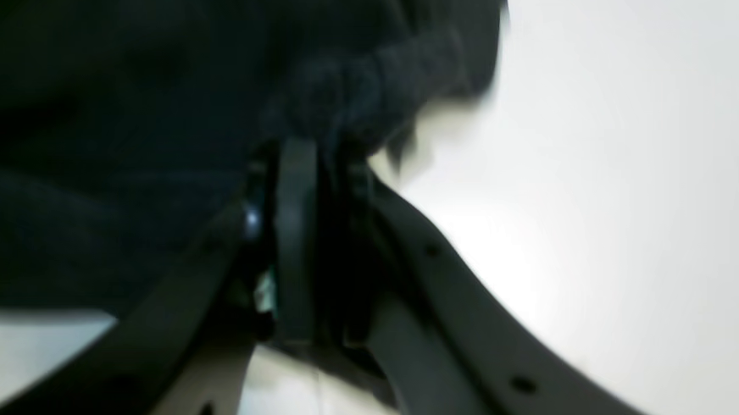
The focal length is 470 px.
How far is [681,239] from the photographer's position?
24.7 centimetres

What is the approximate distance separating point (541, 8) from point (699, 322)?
0.176 m

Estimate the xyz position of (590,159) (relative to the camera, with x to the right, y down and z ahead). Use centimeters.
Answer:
(10.5, -2.3, 23.7)

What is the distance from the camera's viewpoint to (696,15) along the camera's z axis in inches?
8.99

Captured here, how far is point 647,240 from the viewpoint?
24.6 centimetres

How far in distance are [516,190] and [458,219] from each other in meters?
0.031

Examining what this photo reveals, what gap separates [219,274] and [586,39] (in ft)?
0.707

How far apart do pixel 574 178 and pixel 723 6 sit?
9.8cm

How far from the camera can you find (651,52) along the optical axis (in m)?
0.230

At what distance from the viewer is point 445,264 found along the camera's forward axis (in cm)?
8.1

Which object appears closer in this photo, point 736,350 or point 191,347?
point 191,347

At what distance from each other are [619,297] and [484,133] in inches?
4.29

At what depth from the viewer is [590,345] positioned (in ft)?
0.820

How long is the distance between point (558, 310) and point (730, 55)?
14.2 cm

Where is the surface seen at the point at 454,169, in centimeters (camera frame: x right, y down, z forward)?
(4.1, -1.8, 23.7)

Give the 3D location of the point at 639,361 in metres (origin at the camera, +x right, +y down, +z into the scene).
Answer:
(0.138, 0.080, 0.253)

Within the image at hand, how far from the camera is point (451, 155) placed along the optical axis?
23.5 centimetres

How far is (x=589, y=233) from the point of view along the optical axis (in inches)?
9.57

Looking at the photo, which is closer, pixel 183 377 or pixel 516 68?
pixel 183 377

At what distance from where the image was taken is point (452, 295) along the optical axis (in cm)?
7.4

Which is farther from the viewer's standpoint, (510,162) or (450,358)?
(510,162)
